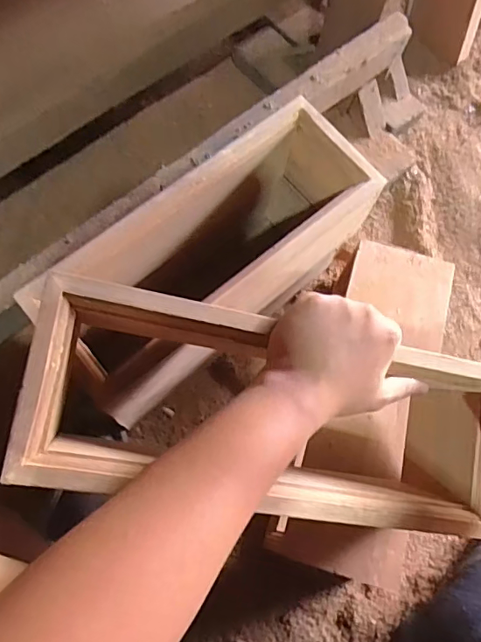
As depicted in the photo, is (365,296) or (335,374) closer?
(335,374)

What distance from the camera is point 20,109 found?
0.601 metres

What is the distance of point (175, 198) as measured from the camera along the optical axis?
53.3 cm

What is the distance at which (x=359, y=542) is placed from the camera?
0.532 metres

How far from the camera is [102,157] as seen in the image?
814 mm

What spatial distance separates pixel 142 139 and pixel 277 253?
0.423 m

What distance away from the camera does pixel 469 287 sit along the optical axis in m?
0.800

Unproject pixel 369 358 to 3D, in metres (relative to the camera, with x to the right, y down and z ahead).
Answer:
(0.096, 0.028, 0.378)

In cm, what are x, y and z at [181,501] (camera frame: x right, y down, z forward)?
(-3.5, 10.7, 30.3)

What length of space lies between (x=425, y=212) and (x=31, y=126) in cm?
59.0

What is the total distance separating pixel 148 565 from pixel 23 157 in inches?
20.09

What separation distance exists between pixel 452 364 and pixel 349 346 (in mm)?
127

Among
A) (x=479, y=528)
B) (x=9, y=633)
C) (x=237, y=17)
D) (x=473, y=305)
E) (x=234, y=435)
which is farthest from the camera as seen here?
(x=473, y=305)

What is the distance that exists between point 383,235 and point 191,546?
2.091 ft

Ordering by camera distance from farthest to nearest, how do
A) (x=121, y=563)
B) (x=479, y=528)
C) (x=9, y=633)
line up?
1. (x=479, y=528)
2. (x=121, y=563)
3. (x=9, y=633)

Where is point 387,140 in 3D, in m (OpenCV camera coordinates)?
(0.237, -0.291, 0.820)

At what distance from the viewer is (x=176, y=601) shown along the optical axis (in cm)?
28.2

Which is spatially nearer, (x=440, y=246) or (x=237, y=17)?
(x=237, y=17)

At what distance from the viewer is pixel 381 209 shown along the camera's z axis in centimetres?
82.1

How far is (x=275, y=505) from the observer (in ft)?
1.252

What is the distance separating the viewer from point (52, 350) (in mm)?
351

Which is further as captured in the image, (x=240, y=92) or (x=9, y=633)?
(x=240, y=92)

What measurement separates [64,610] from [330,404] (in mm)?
212
